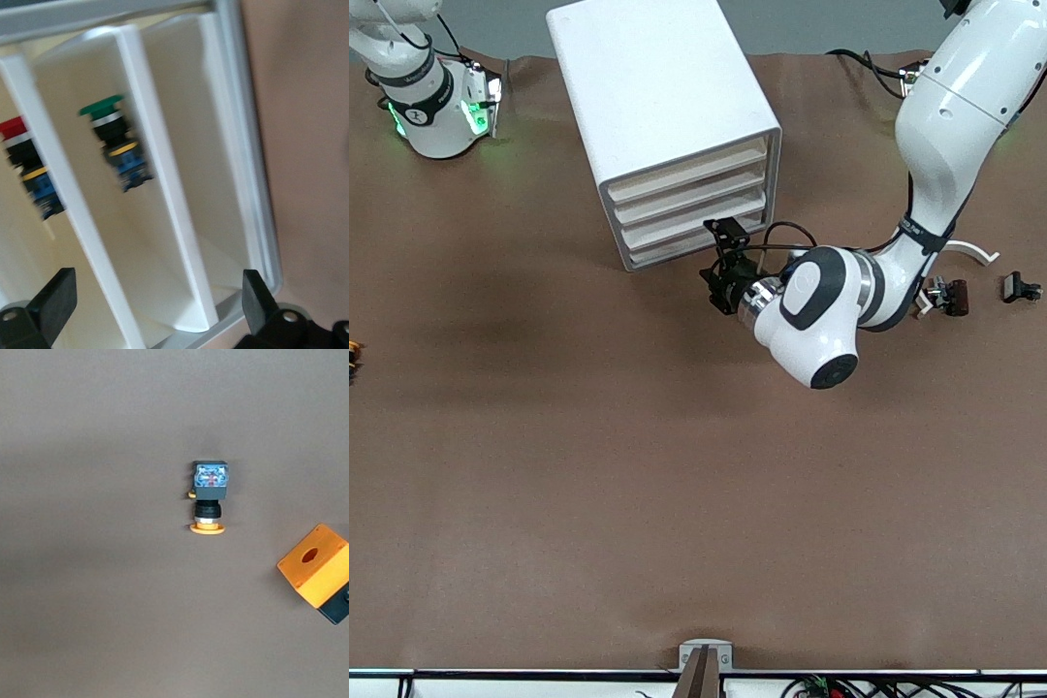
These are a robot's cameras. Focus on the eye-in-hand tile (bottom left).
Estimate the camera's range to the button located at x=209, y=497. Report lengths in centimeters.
49.5 centimeters.

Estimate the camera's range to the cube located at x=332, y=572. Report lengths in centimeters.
48.2 centimeters.

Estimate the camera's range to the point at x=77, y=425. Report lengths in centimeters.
48.9 centimeters.

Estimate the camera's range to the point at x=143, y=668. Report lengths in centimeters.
58.3 centimeters.

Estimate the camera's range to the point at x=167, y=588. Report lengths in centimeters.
55.3 centimeters.

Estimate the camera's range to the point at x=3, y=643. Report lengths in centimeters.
55.7 centimeters.

